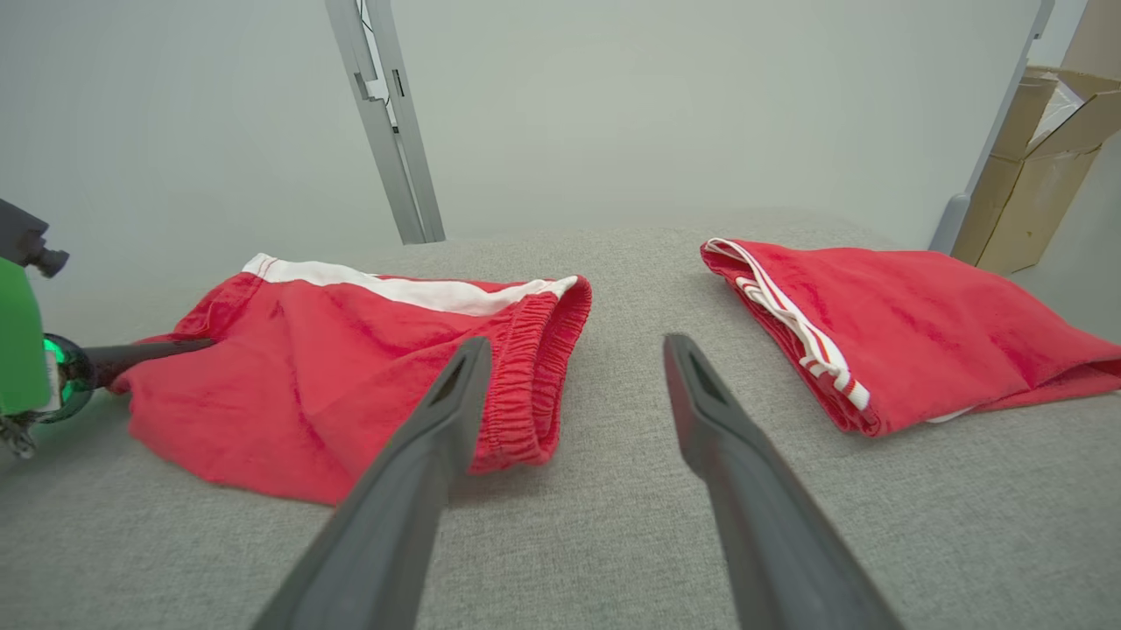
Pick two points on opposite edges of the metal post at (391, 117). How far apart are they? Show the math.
True size ≈ 7.9 cm
Edges: (363, 125), (414, 111)
Size in pixels = √((414 − 363)² + (125 − 111)²) = 53 px
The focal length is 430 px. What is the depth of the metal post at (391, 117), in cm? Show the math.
Depth = focal length × true size ÷ size in pixels = 430 × 7.9 ÷ 53 = 64.1 cm
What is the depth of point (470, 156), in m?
0.68
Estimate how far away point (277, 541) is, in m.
0.18
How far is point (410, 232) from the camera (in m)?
0.74
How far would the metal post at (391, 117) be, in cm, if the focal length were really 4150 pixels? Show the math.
Depth = focal length × true size ÷ size in pixels = 4150 × 7.9 ÷ 53 = 618.6 cm
